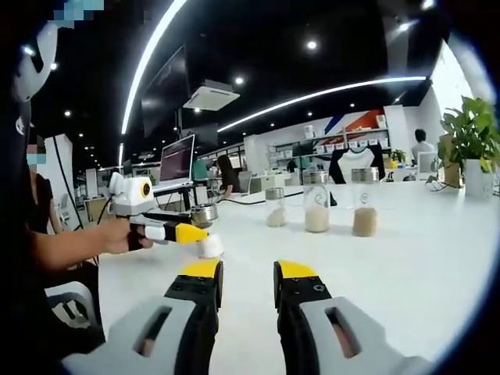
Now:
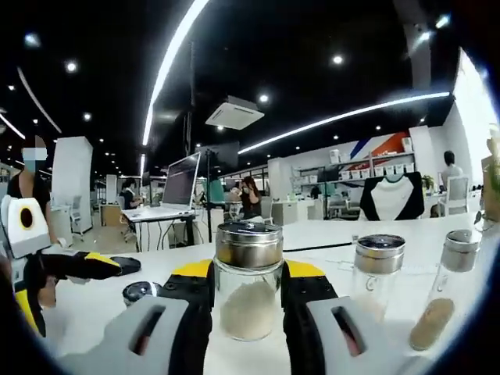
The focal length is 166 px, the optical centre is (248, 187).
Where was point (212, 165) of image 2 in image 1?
[195, 145]
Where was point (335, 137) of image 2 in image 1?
[309, 113]
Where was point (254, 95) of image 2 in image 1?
[229, 78]
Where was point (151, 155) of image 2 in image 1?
[129, 143]
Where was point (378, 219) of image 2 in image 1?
[344, 182]
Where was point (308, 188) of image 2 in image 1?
[284, 163]
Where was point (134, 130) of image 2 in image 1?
[115, 120]
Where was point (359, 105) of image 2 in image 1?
[334, 85]
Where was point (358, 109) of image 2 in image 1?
[333, 88]
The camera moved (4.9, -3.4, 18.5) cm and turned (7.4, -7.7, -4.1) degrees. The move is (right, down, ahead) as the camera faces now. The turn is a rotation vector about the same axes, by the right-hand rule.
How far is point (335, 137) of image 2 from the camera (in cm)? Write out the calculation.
In image 1: (309, 113)
Lens distortion: too large to triangulate
Depth ~ 469.2 cm
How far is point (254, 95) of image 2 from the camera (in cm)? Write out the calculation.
In image 1: (229, 78)
Lens distortion: too large to triangulate
Depth ~ 296.3 cm
